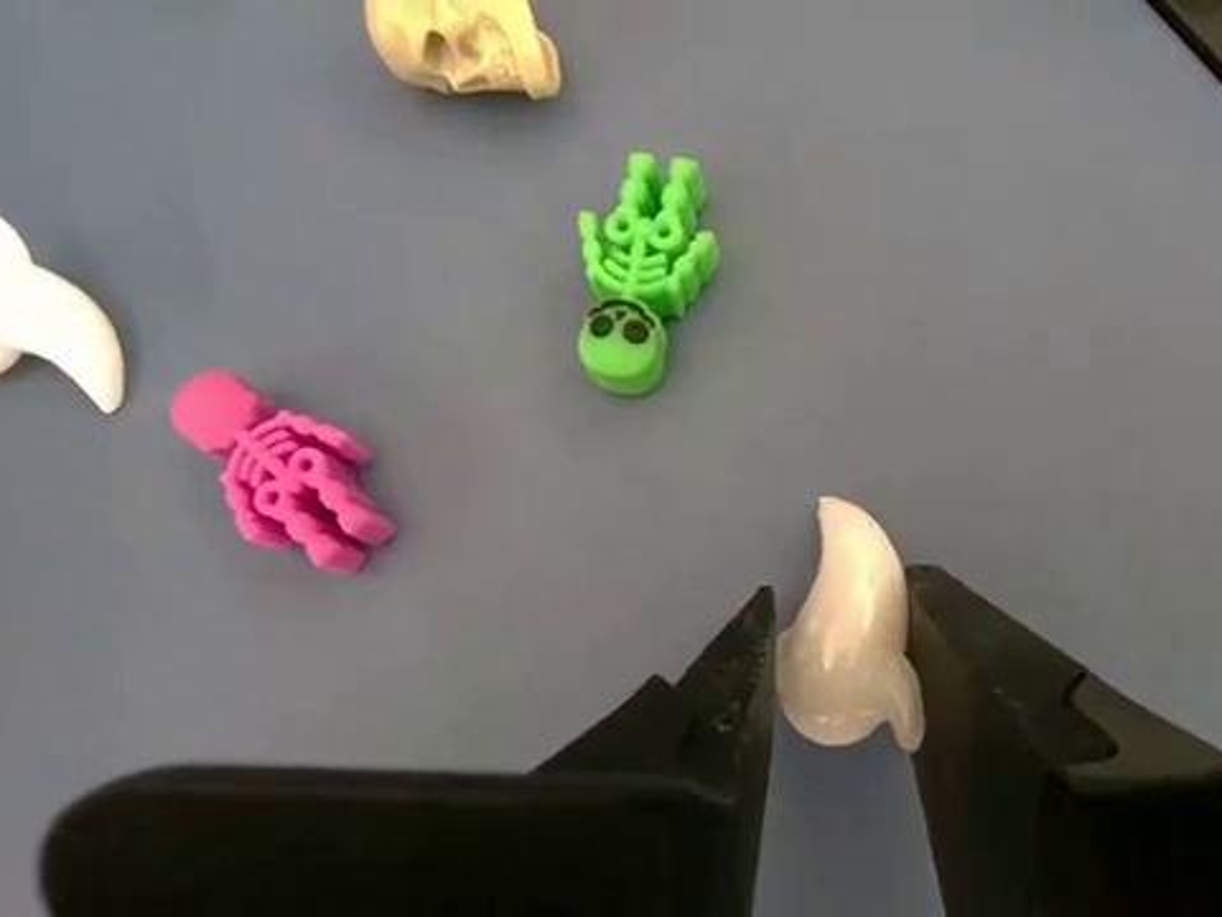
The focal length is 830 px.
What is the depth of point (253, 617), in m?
0.119
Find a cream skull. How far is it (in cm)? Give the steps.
Location: (464, 39)
Edges: (375, 49), (556, 49)
Size in the image = 556 - 375 = 181 px
Actual size ≈ 2.8 cm
Distance = focal length · actual size / size in the image = 830 · 2.8 / 181 = 12.8 cm
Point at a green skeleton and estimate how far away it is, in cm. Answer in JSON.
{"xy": [635, 266], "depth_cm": 11.3}
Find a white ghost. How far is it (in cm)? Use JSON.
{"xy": [19, 314], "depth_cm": 12.4}
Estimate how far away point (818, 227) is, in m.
0.124
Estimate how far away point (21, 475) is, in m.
0.128
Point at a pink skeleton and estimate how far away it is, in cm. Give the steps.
Location: (286, 477)
Edges: (174, 423), (394, 535)
Size in the image = √((394 - 174)² + (535 - 423)²) = 247 px
Actual size ≈ 3.4 cm
Distance = focal length · actual size / size in the image = 830 · 3.4 / 247 = 11.4 cm
